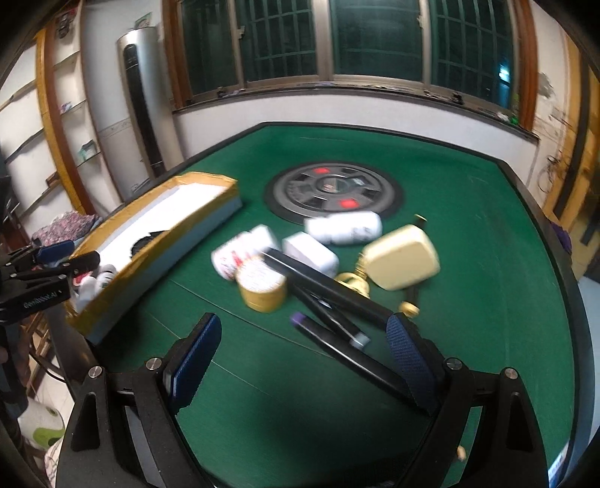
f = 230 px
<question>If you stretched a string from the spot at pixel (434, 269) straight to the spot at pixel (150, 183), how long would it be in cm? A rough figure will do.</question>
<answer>Just about 60 cm.</answer>
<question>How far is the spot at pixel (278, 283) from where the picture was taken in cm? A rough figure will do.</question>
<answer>Around 19 cm.</answer>
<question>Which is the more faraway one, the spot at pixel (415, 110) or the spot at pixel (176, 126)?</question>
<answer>The spot at pixel (176, 126) is further away.</answer>
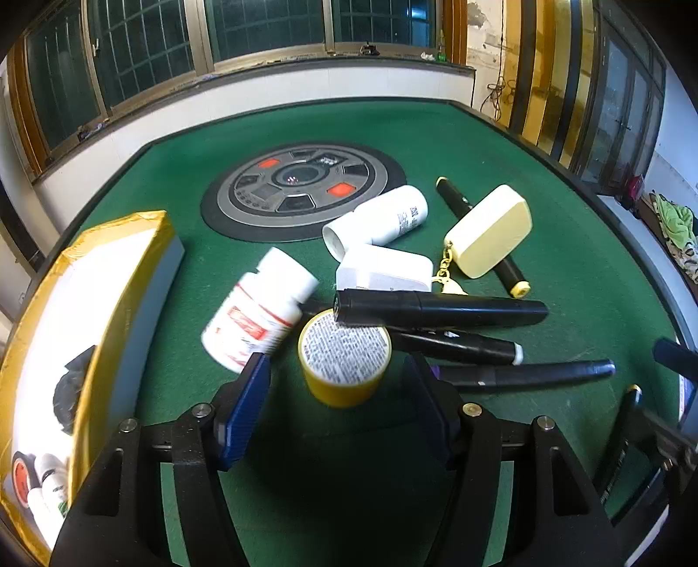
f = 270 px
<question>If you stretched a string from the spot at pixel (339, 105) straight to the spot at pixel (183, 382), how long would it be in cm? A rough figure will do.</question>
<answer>Just about 62 cm.</answer>
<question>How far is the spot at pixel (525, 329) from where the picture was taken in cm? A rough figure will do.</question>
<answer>Around 15 cm.</answer>
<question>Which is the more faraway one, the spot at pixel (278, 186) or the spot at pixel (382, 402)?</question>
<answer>The spot at pixel (278, 186) is further away.</answer>
